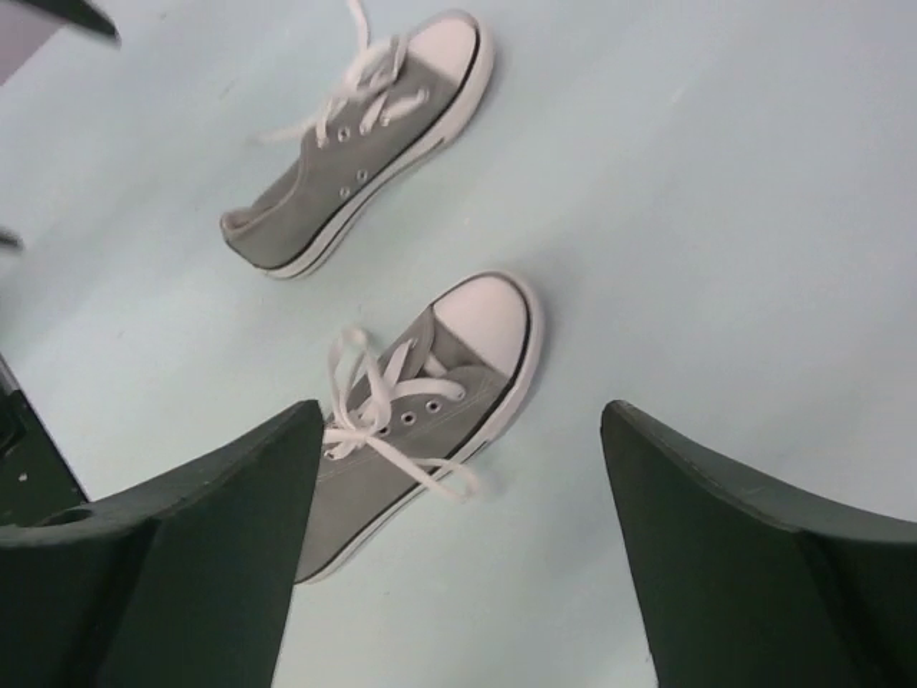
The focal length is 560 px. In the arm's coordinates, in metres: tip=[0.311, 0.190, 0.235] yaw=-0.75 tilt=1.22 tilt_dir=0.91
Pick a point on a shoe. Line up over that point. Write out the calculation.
Shoe: at (447, 387)
Where the gripper would land: (547, 480)
Offset right in the image ≈ -0.051 m
Offset up in the image ≈ 0.050 m
Image right, in the arm's axes = (cos(yaw), sin(yaw)) = (cos(-0.75), sin(-0.75)) = (0.732, -0.682)
Image up, in the arm's axes = (-sin(yaw), cos(yaw)) = (0.682, 0.732)
Move = offset right × image right + offset up × image up = -0.051 × (0.732, -0.682) + 0.050 × (0.682, 0.732) = (-0.003, 0.071) m
Target = tip + move = (0.311, 0.190) + (-0.003, 0.071) = (0.308, 0.261) m
Length of the move = √((-0.003)² + 0.071²) = 0.071 m
Lined up to begin with (within 0.02 m)? 0.071 ≥ 0.02, so no
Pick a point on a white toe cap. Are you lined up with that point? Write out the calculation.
White toe cap: at (485, 311)
Where the gripper would land: (547, 480)
Offset right in the image ≈ -0.030 m
Offset up in the image ≈ 0.101 m
Image right, in the arm's axes = (cos(yaw), sin(yaw)) = (cos(-0.75), sin(-0.75)) = (0.732, -0.682)
Image up, in the arm's axes = (-sin(yaw), cos(yaw)) = (0.682, 0.732)
Move = offset right × image right + offset up × image up = -0.030 × (0.732, -0.682) + 0.101 × (0.682, 0.732) = (0.047, 0.094) m
Target = tip + move = (0.311, 0.190) + (0.047, 0.094) = (0.358, 0.284) m
Length of the move = √(0.047² + 0.094²) = 0.105 m
Lined up (within 0.02 m)? 0.105 ≥ 0.02, so no
